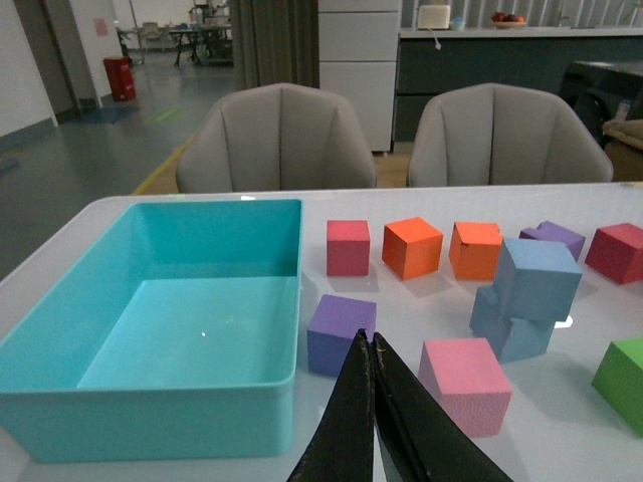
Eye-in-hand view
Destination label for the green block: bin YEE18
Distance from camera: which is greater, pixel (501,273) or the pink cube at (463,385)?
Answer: That would be pixel (501,273).
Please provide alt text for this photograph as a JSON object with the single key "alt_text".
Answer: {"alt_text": "A robot gripper above a white table with a teal bin and several coloured blocks, with two grey chairs behind the table."}
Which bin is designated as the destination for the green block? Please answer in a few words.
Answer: Bin YEE18
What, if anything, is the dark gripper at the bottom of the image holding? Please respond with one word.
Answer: Nothing
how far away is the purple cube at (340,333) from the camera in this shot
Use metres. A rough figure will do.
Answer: Looks like 0.38 metres.
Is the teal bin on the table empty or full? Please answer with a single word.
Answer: Empty
